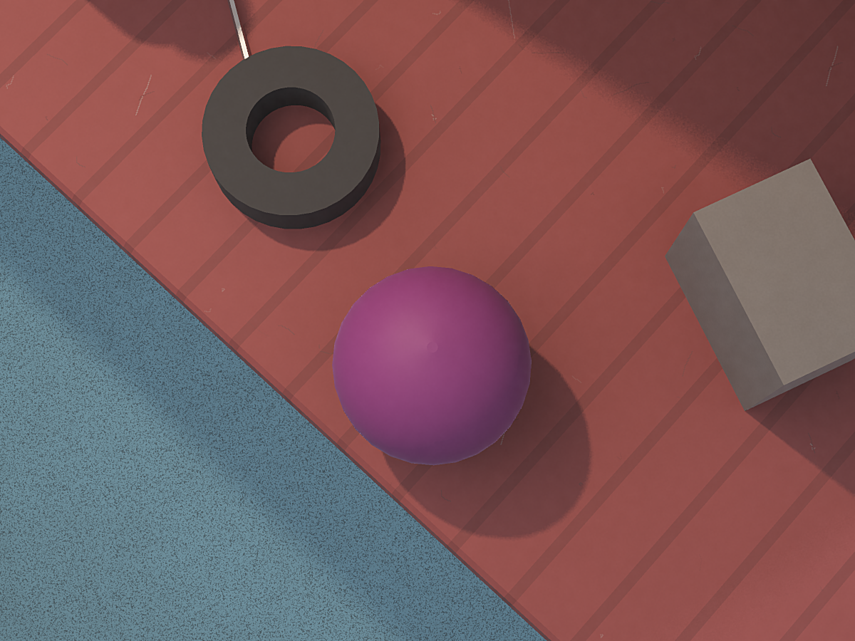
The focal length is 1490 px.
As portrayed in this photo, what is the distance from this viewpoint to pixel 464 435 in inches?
18.78

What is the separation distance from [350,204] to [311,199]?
0.064 feet

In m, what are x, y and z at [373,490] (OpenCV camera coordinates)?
(-0.050, 0.159, 1.393)

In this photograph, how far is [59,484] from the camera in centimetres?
139.4

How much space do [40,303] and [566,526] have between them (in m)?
1.003

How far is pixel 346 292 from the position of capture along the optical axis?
53.9 cm

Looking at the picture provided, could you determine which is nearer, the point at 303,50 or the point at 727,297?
the point at 727,297

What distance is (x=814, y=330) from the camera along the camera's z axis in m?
0.476

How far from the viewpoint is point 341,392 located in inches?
19.18

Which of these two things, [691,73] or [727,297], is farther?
[691,73]

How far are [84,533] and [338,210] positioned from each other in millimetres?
927

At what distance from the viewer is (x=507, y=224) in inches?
21.42

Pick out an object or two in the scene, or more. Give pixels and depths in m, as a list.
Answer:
- ball (432, 365): 0.466 m

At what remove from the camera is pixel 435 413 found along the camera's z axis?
0.470 metres

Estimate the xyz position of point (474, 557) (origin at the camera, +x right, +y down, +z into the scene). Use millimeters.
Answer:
(17, 83, 520)

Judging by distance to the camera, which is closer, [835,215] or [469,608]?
[835,215]

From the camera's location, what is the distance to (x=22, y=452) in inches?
55.11

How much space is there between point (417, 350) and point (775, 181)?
0.131m
